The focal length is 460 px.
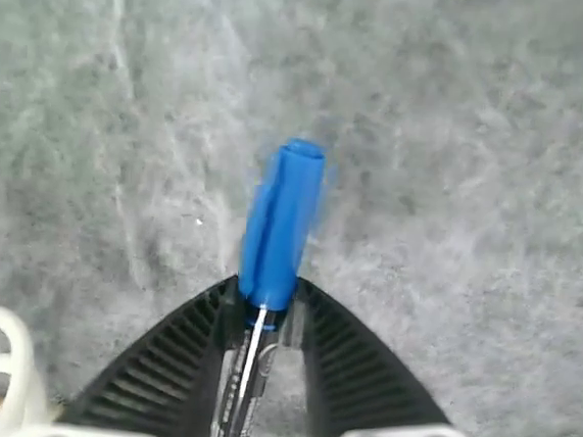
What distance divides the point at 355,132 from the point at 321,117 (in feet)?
0.034

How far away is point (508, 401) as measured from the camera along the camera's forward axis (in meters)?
0.171

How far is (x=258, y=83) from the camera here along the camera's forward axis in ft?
0.399

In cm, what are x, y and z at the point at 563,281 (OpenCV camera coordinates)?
(8.7, 2.0, 14.8)

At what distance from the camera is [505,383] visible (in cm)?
16.7

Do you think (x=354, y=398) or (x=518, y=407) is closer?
(x=354, y=398)

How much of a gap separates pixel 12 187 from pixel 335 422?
0.113m

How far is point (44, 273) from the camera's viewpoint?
147 mm

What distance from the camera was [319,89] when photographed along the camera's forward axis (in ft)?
0.402

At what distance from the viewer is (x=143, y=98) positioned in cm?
12.3

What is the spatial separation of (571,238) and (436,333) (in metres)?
0.051

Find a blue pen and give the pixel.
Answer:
(281, 219)

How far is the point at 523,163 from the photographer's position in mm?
131

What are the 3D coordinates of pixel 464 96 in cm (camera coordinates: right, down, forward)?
(4.6, -3.3, 12.4)

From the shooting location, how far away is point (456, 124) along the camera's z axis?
0.416 feet

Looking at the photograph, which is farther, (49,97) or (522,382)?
(522,382)

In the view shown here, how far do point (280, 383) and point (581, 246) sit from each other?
109 mm

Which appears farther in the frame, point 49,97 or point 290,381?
point 290,381
